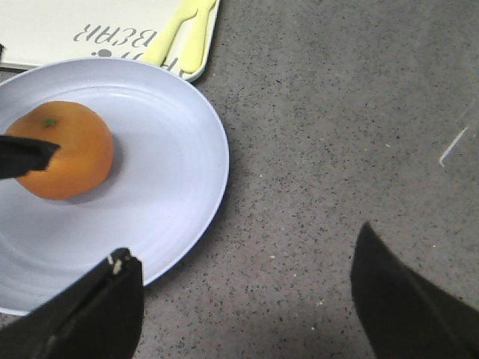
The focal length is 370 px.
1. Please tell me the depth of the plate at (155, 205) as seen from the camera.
about 291 mm
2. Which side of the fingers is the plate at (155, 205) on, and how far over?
left 69 mm
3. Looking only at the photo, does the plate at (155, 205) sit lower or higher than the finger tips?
higher
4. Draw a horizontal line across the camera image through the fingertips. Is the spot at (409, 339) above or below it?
below
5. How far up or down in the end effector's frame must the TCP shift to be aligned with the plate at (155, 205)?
down 57 mm
